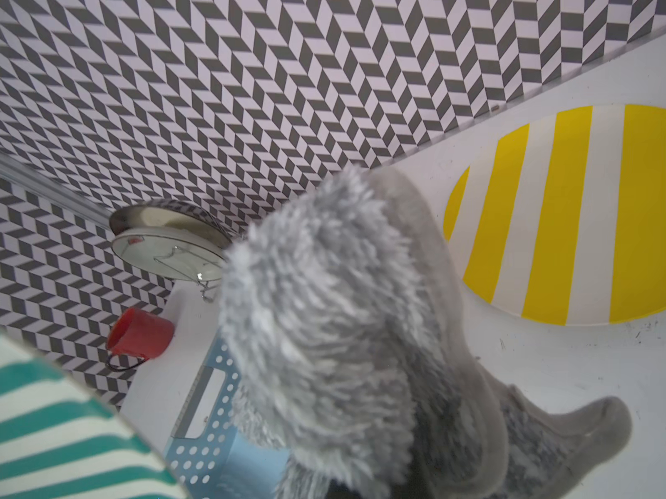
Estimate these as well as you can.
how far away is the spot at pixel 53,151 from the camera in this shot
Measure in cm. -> 58.0cm.
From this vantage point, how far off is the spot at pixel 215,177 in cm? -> 58.4cm.
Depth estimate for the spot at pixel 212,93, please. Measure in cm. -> 44.9cm.
